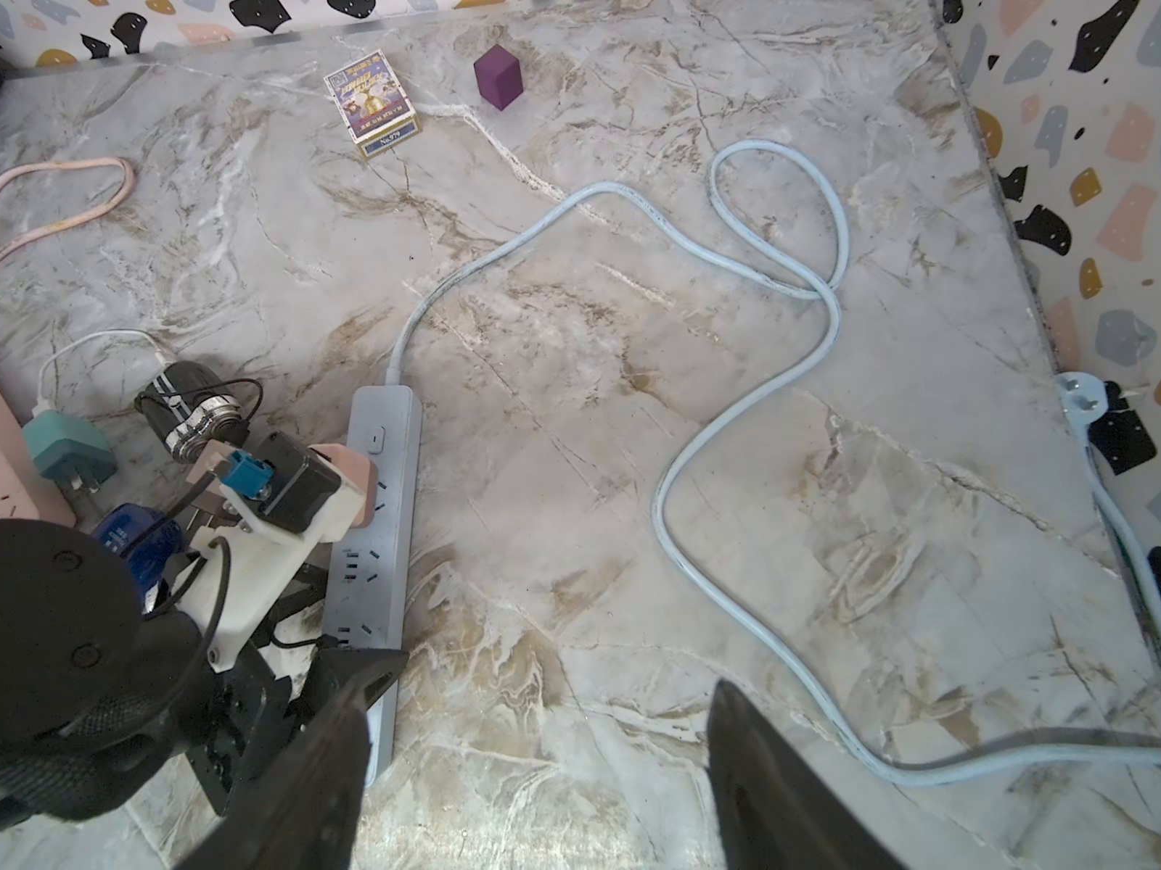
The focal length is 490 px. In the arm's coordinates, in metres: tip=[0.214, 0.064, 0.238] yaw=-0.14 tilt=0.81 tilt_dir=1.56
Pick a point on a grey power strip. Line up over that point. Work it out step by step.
Grey power strip: pixel (380, 528)
Where the gripper would land: (587, 646)
Error right in the picture ~ -0.129 m
Error up in the picture ~ 0.065 m
Picture right, in the arm's axes = (cos(yaw), sin(yaw)) = (cos(-0.14), sin(-0.14)) = (0.990, -0.140)
Picture up, in the arm's axes = (-sin(yaw), cos(yaw)) = (0.140, 0.990)
Move = error right * picture right + error up * picture up = -0.129 * (0.990, -0.140) + 0.065 * (0.140, 0.990) = (-0.119, 0.082) m
Goal = tip + move = (0.214, 0.064) + (-0.119, 0.082) = (0.095, 0.146) m
Distance to move = sqrt((-0.119)**2 + 0.082**2) = 0.145 m
Already lined up (within 0.02 m)? 0.145 >= 0.02, so no
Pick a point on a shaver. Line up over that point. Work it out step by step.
Shaver: pixel (186, 411)
Where the gripper would land: (587, 646)
Error right in the picture ~ -0.283 m
Error up in the picture ~ 0.144 m
Picture right, in the arm's axes = (cos(yaw), sin(yaw)) = (cos(-0.14), sin(-0.14)) = (0.990, -0.140)
Picture up, in the arm's axes = (-sin(yaw), cos(yaw)) = (0.140, 0.990)
Move = error right * picture right + error up * picture up = -0.283 * (0.990, -0.140) + 0.144 * (0.140, 0.990) = (-0.260, 0.182) m
Goal = tip + move = (0.214, 0.064) + (-0.260, 0.182) = (-0.046, 0.246) m
Distance to move = sqrt((-0.260)**2 + 0.182**2) = 0.317 m
Already lined up (within 0.02 m)? 0.317 >= 0.02, so no
